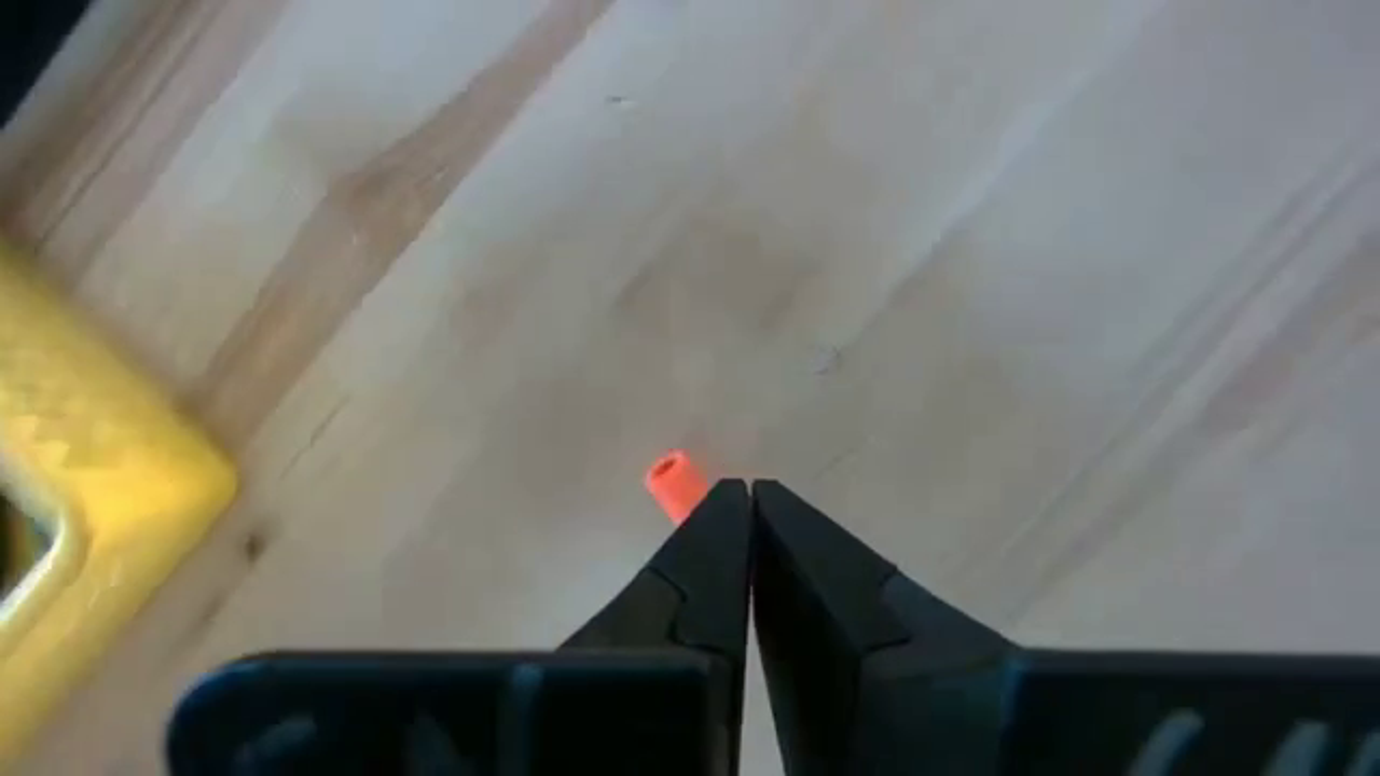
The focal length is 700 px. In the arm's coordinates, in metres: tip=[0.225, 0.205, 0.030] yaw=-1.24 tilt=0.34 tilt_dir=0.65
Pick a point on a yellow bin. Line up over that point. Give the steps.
Yellow bin: at (89, 507)
Spot straight below the gripper: (763, 475)
Offset right in the picture ≈ -0.140 m
Offset up in the picture ≈ -0.006 m
Picture right, in the arm's axes = (cos(yaw), sin(yaw)) = (cos(-1.24), sin(-1.24)) = (0.325, -0.946)
Picture up, in the arm's axes = (-sin(yaw), cos(yaw)) = (0.946, 0.325)
Move = offset right × picture right + offset up × picture up = -0.140 × (0.325, -0.946) + (-0.006) × (0.946, 0.325) = (-0.051, 0.130) m
New position = tip + move = (0.225, 0.205) + (-0.051, 0.130) = (0.174, 0.335) m
Distance to move = √((-0.051)² + 0.130²) = 0.140 m
Lined up to begin with (within 0.02 m)? 0.140 ≥ 0.02, so no
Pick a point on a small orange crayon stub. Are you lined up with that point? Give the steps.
Small orange crayon stub: at (671, 483)
Spot straight below the gripper: (763, 475)
Offset right in the picture ≈ -0.021 m
Offset up in the picture ≈ -0.002 m
Picture right, in the arm's axes = (cos(yaw), sin(yaw)) = (cos(-1.24), sin(-1.24)) = (0.325, -0.946)
Picture up, in the arm's axes = (-sin(yaw), cos(yaw)) = (0.946, 0.325)
Move = offset right × picture right + offset up × picture up = -0.021 × (0.325, -0.946) + (-0.002) × (0.946, 0.325) = (-0.009, 0.019) m
New position = tip + move = (0.225, 0.205) + (-0.009, 0.019) = (0.216, 0.224) m
Distance to move = √((-0.009)² + 0.019²) = 0.021 m
Lined up (within 0.02 m)? 0.021 ≥ 0.02, so no
